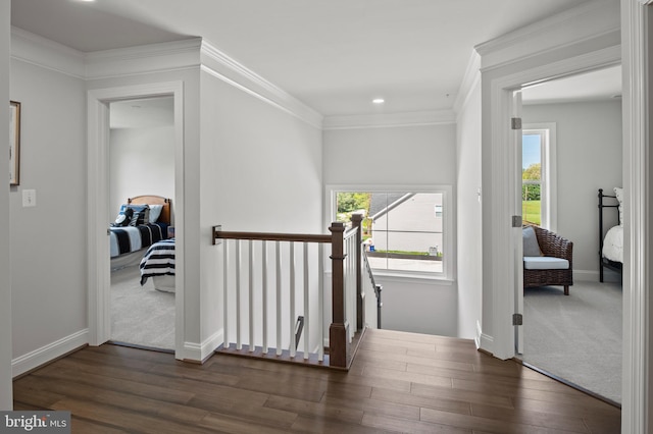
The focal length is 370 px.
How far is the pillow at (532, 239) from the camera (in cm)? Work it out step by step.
Endpoints: (531, 226), (533, 256)
Physical span ≈ 39.6 cm
Span in pixels = √((533 - 531)² + (256 - 226)²) = 30 px
Distance = focal length × physical span / span in pixels = 370 × 39.6 / 30 = 488.4 cm
